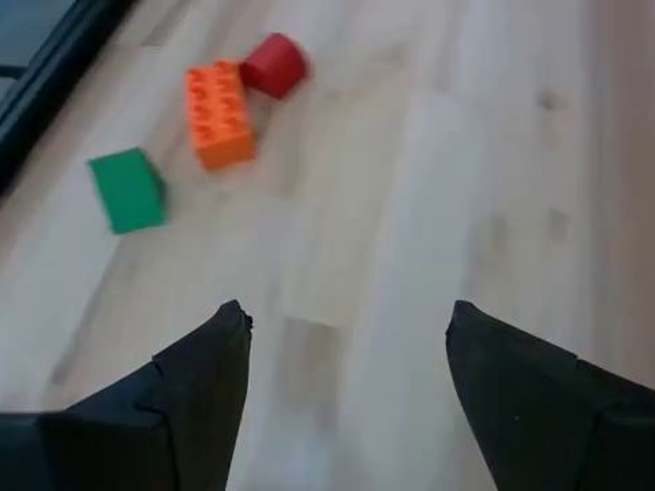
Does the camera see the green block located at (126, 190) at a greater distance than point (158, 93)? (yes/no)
No
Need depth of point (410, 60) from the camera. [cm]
27.3 centimeters
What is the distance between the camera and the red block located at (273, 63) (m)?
0.259 meters
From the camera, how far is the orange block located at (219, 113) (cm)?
24.0 centimeters
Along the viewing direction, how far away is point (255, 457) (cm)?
17.3 centimeters
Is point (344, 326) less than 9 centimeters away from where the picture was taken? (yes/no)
No
